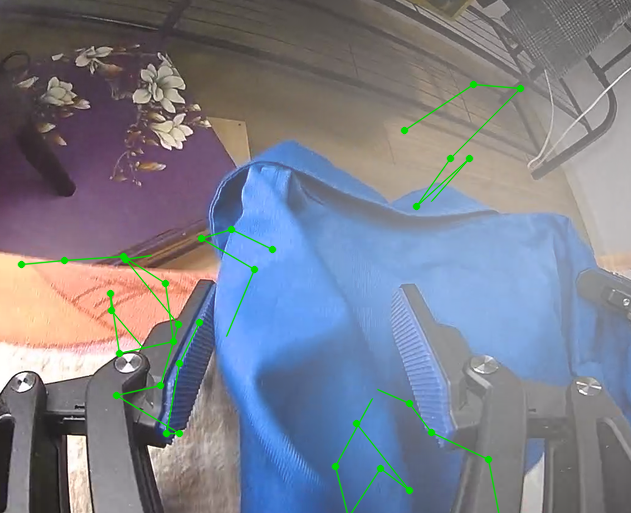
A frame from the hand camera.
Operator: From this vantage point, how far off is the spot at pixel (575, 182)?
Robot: The spot at pixel (575, 182) sits about 124.7 cm away.
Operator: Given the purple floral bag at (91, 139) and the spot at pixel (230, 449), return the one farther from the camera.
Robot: The purple floral bag at (91, 139) lies farther out.
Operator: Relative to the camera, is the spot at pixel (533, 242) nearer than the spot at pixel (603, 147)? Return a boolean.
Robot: True
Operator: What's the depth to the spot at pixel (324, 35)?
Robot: Roughly 71.4 cm from the viewpoint.
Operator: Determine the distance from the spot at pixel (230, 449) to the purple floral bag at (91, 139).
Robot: Somewhere around 25.6 cm.
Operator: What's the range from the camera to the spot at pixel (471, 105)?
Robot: The camera is 97.7 cm from the spot at pixel (471, 105).
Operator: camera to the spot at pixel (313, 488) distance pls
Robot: Its depth is about 8.4 cm.
